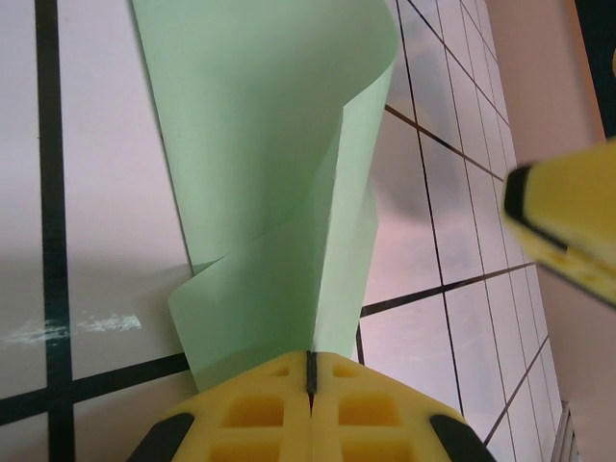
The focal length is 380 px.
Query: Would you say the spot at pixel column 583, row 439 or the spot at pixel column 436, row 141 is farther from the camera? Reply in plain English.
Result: In terms of distance to the camera, between the spot at pixel column 583, row 439 and the spot at pixel column 436, row 141 the larger belongs to the spot at pixel column 583, row 439.
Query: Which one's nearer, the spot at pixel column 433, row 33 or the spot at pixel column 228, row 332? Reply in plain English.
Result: Between the spot at pixel column 433, row 33 and the spot at pixel column 228, row 332, the one that comes first in depth is the spot at pixel column 228, row 332.
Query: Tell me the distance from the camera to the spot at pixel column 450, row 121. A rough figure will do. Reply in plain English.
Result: The distance between the lens and the spot at pixel column 450, row 121 is 301 millimeters.
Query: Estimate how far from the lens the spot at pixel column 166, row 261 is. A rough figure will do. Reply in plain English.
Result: The spot at pixel column 166, row 261 lies at roughly 87 millimeters from the camera.
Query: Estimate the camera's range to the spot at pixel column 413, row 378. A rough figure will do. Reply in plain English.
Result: The spot at pixel column 413, row 378 appears at a camera distance of 174 millimeters.
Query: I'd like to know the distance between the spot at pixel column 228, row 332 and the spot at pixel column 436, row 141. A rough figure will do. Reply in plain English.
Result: The distance separating the spot at pixel column 228, row 332 and the spot at pixel column 436, row 141 is roughly 218 millimeters.
